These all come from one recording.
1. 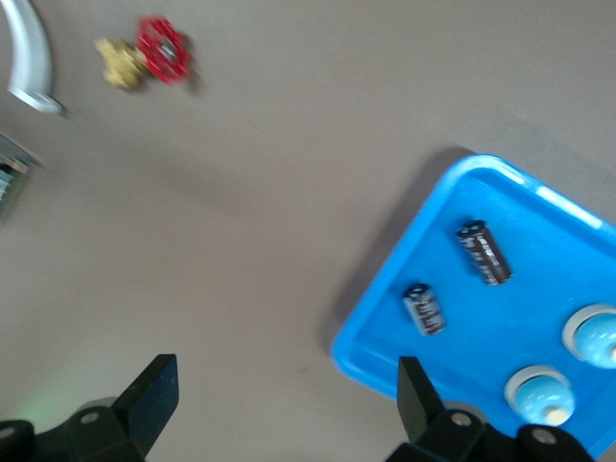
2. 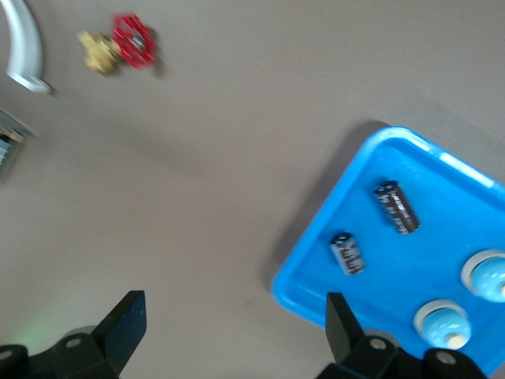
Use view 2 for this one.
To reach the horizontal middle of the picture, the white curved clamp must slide right.
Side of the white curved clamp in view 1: left.
